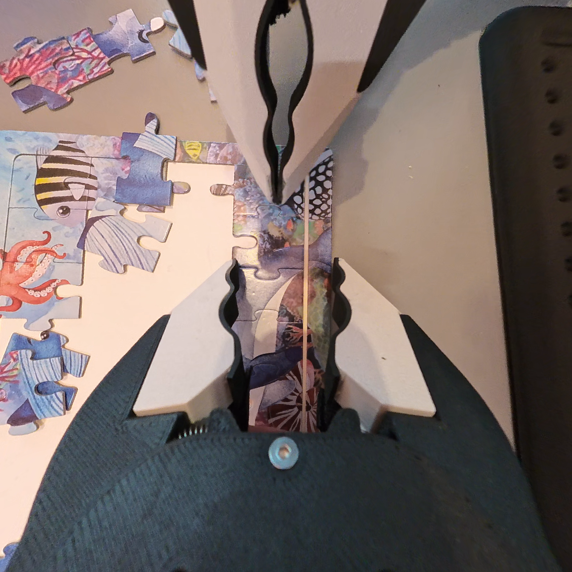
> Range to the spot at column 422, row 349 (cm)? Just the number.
7.7
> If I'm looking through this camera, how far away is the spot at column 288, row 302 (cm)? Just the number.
15.5
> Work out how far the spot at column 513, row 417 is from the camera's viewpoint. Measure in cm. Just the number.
15.9
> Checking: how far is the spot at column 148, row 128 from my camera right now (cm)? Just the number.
15.7
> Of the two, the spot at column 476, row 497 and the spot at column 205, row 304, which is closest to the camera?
spot at column 476, row 497
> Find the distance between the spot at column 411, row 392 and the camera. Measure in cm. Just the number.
6.4
